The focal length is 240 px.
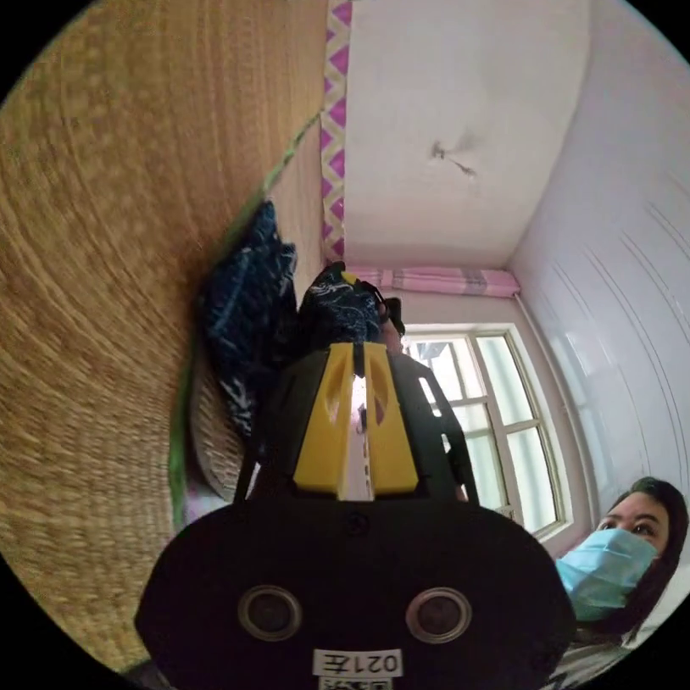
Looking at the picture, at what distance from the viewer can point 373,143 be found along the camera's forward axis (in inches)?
68.65

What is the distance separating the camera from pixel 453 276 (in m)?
2.734

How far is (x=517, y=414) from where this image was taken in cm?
236.2

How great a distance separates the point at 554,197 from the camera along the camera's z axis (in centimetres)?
175.6

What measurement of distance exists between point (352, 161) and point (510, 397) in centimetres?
318.0

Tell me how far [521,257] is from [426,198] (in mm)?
1685

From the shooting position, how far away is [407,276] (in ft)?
8.848

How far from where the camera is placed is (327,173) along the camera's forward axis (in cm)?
195.8

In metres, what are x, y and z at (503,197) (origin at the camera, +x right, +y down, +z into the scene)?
(1.837, -1.748, 2.086)

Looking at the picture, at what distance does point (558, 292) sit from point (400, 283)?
1999 mm

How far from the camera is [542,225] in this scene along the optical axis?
2.114m

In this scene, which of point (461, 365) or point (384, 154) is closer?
point (384, 154)

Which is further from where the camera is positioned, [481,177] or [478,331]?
[478,331]

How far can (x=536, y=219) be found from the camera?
218.6 cm

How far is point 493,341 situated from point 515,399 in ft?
2.760

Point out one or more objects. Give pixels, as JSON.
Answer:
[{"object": "masked person", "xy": [614, 564]}, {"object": "mat", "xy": [97, 266]}, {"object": "window", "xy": [494, 410]}]

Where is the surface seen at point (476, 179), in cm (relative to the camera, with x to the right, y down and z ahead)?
(139.9, -180.7, 196.4)
